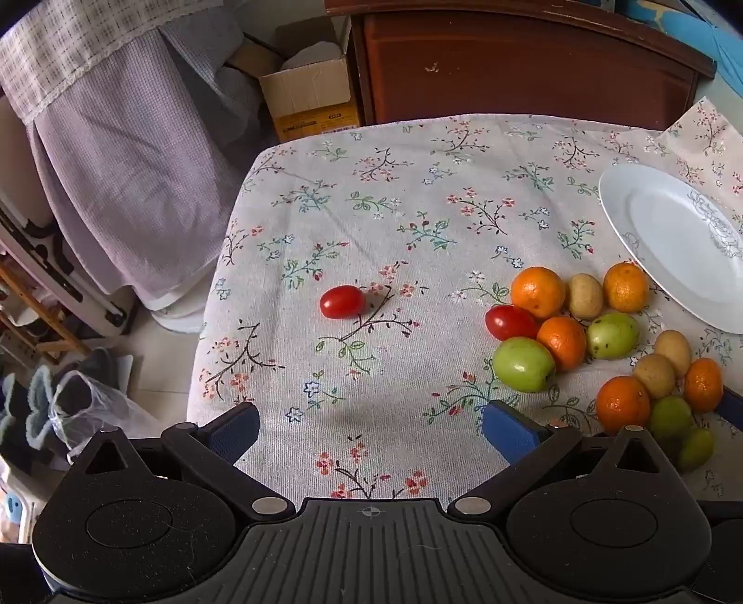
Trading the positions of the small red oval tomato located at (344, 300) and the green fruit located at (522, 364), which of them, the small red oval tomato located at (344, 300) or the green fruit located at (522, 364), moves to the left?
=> the green fruit
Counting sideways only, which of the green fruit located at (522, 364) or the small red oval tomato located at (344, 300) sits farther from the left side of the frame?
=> the green fruit
